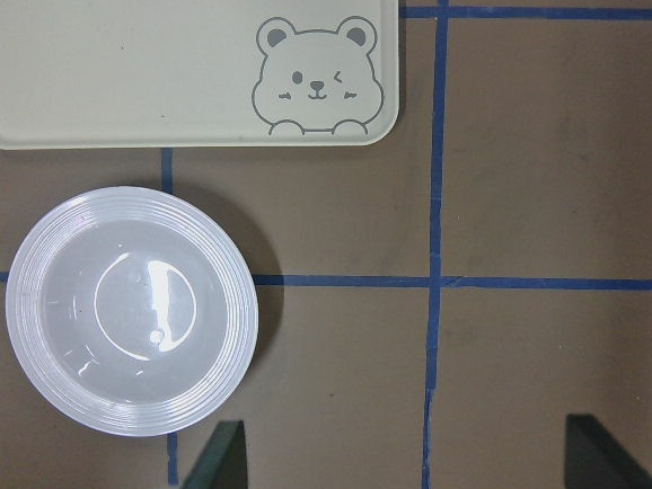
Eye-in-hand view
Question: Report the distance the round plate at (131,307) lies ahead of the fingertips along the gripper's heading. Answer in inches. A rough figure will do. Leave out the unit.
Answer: 13

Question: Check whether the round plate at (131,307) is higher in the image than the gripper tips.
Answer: yes

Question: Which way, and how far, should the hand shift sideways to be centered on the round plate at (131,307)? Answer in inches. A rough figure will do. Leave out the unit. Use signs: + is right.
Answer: -9

